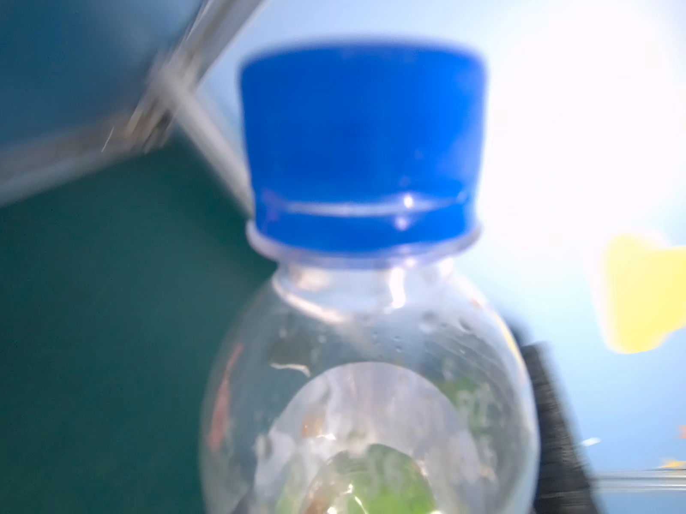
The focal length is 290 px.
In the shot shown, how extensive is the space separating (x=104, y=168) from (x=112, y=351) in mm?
229

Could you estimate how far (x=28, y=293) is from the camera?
1.021 ft

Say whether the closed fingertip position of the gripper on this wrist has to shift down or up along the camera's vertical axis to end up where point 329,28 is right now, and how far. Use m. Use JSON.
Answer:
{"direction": "up", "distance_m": 0.298}

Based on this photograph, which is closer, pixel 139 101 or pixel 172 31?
pixel 172 31

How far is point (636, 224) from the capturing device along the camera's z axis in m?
0.360

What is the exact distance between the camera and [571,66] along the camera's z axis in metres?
0.304

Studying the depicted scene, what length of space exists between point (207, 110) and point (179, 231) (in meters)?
0.170

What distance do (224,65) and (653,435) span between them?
103.0 centimetres

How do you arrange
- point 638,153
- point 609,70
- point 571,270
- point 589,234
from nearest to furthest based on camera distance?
point 609,70
point 638,153
point 589,234
point 571,270

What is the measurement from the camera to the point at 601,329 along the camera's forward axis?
17.81 inches

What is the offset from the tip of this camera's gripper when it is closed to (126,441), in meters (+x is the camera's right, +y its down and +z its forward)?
(-0.243, 0.132, 0.230)

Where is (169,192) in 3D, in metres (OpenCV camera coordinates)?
(-0.265, -0.090, 0.474)

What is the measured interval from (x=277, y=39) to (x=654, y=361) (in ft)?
2.478

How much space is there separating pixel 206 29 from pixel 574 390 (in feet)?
2.728

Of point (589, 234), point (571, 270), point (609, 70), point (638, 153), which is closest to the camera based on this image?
point (609, 70)

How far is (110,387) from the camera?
1.078 feet

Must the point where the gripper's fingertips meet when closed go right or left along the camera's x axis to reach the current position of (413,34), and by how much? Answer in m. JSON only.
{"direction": "right", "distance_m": 0.073}

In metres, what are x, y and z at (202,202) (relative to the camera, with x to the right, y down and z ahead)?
(-0.235, -0.082, 0.511)

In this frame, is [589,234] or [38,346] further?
[589,234]

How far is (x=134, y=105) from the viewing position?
0.423 m

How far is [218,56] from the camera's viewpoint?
1.294ft

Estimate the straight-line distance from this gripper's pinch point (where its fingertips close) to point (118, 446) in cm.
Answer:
35.8

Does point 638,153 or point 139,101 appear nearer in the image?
point 638,153

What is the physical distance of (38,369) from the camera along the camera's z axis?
29.4 cm

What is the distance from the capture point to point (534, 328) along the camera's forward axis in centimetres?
48.9

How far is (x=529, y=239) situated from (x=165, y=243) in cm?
53.3

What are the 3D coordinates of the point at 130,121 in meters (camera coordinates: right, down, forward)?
(-0.295, -0.176, 0.442)
